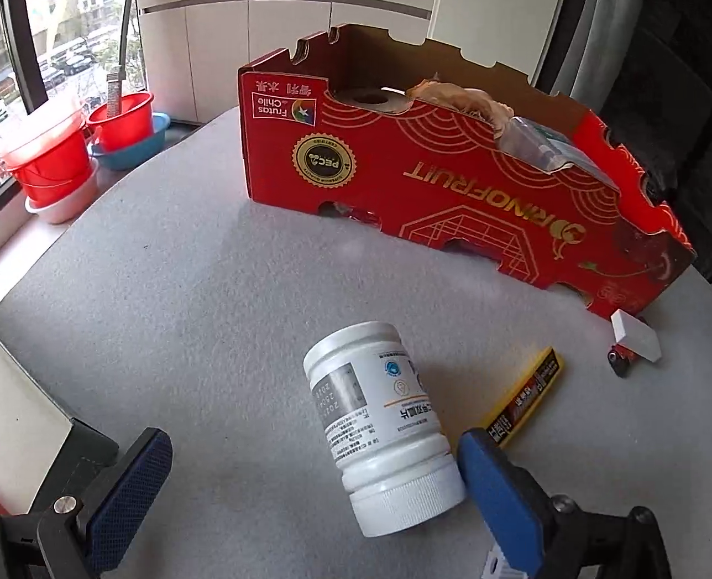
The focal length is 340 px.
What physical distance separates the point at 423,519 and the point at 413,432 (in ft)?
0.089

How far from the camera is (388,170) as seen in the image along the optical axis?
0.168 meters

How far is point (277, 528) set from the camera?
10.0 centimetres

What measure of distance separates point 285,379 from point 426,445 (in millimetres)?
69

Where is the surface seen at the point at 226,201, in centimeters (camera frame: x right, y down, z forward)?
(-8.1, -5.8, 20.2)

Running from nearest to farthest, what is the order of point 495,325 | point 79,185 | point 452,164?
1. point 452,164
2. point 495,325
3. point 79,185

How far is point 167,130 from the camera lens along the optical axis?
4.078ft

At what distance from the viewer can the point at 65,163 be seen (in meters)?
0.756

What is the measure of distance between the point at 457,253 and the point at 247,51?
112.7 centimetres

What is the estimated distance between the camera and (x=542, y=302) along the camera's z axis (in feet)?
0.640

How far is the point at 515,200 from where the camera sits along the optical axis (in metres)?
0.160

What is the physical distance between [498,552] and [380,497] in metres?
0.068

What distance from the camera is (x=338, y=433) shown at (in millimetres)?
101

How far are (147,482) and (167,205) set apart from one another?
6.92 inches

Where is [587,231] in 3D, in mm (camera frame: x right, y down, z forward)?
(130, -36, 157)

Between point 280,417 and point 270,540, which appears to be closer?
point 270,540

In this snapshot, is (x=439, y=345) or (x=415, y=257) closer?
(x=439, y=345)

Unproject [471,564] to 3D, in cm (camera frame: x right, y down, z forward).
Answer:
(5.3, 10.9, 9.9)

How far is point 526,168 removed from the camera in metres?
0.144

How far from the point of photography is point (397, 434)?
0.096m

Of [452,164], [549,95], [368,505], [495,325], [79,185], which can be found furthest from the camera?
[79,185]

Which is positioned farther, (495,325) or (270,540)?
(495,325)

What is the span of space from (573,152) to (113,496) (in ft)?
0.955
